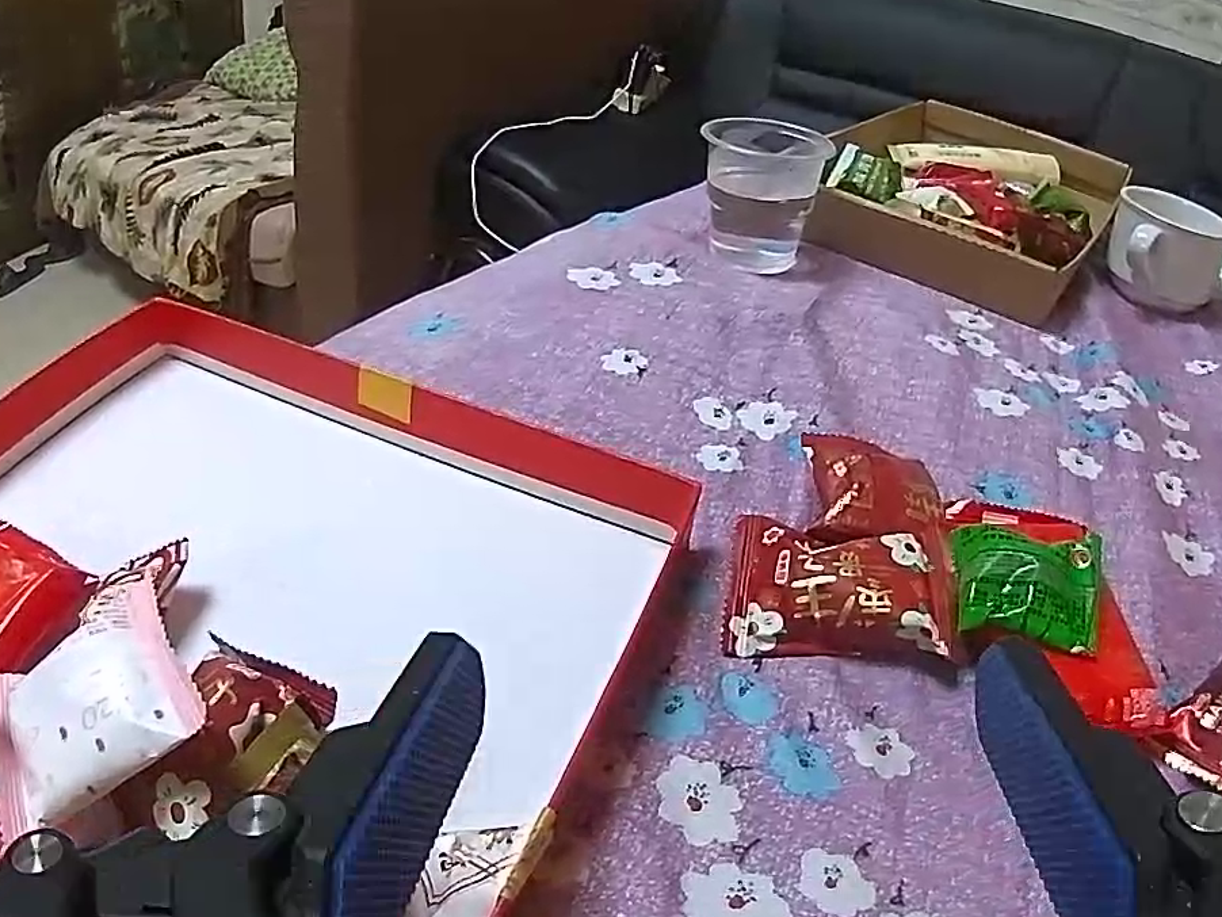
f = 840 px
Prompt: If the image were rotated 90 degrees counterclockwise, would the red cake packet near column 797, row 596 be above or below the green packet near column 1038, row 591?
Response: below

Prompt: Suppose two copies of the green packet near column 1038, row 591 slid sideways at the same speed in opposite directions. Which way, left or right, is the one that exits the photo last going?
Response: left

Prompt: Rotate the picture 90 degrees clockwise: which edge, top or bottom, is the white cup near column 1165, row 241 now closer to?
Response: bottom

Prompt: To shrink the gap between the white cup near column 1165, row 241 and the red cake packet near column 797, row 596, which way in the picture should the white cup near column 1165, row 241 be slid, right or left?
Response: left

